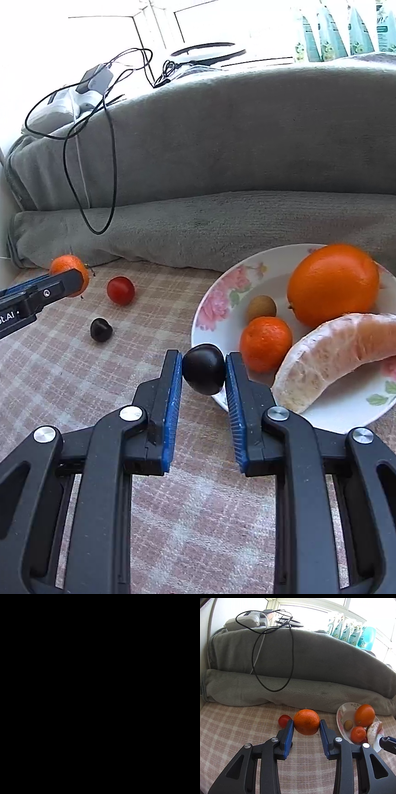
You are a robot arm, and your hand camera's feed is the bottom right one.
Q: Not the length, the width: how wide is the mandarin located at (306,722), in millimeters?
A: ~32 mm
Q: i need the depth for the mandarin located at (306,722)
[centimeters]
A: ~10.7 cm
